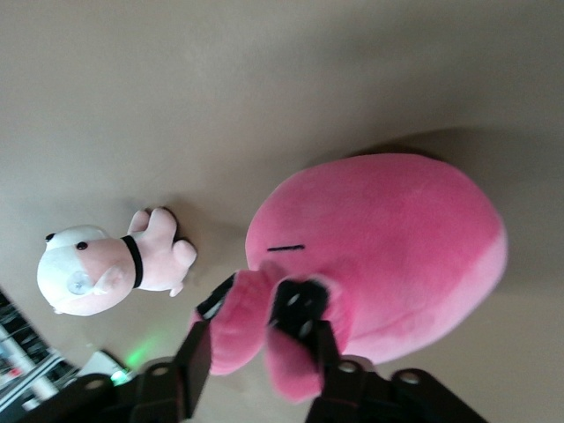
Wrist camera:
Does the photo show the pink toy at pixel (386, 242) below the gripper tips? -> No
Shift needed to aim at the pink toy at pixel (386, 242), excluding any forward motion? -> Right 71 millimetres and up 38 millimetres
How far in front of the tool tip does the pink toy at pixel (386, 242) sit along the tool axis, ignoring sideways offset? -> 40 millimetres
